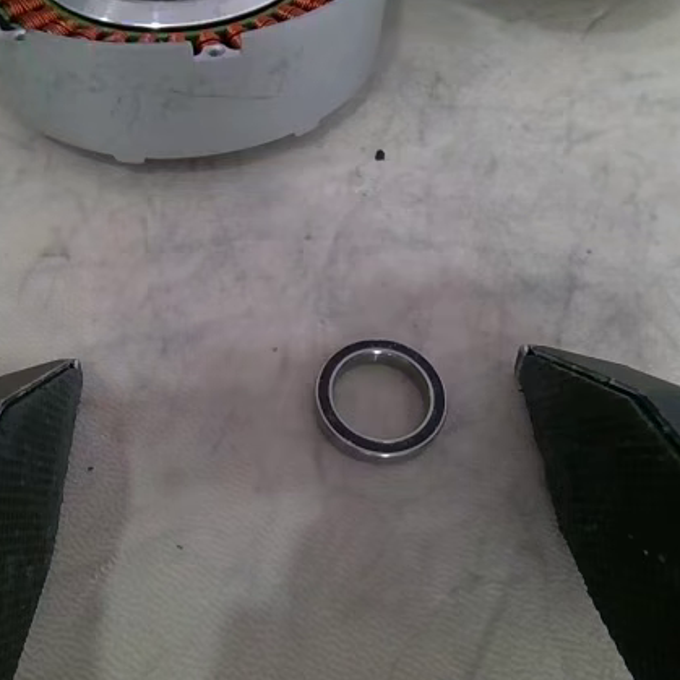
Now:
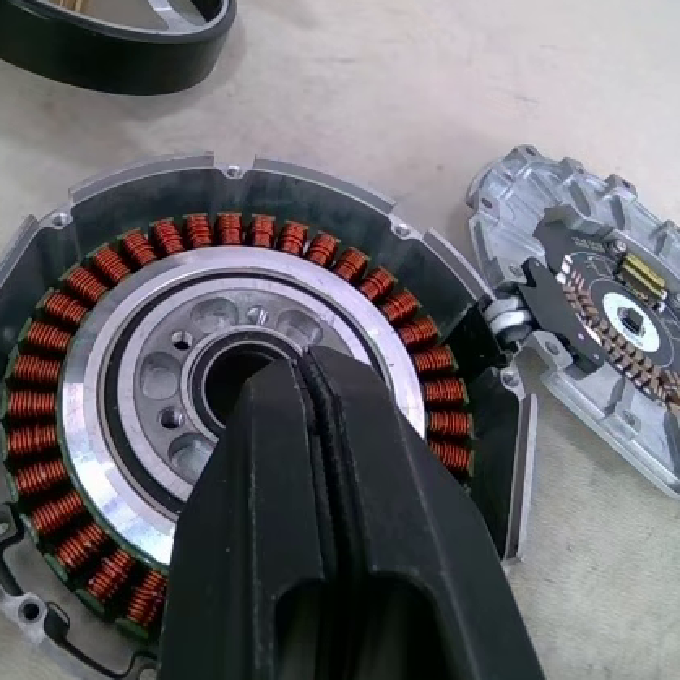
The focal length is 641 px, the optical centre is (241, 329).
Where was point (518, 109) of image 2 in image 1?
out of view
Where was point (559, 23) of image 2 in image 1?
out of view
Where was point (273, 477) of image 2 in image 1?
on the gripper
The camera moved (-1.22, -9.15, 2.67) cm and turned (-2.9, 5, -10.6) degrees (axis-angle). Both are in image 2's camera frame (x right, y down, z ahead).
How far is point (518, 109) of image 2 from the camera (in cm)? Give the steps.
Same point in image 1: out of view, so can't triangulate
Depth ~ 20.6 cm
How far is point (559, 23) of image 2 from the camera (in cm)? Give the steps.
Same point in image 1: out of view, so can't triangulate
Depth ~ 23.9 cm
